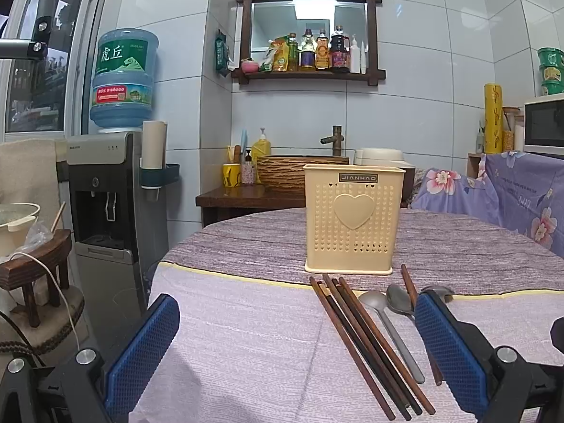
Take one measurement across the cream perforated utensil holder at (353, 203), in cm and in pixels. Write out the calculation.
Physical size ≈ 12.9 cm
Edges: (307, 218), (397, 220)
Apparent size = √((397 − 307)² + (220 − 218)²) = 90 px
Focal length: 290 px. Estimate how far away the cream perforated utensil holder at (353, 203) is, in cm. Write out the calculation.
Distance = focal length × physical size ÷ apparent size = 290 × 12.9 ÷ 90 = 41.6 cm
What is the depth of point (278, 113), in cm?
143.2
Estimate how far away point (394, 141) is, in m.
1.42
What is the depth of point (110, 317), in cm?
96.7
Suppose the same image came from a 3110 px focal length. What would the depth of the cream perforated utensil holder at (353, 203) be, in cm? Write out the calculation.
Distance = focal length × physical size ÷ apparent size = 3110 × 12.9 ÷ 90 = 445.8 cm
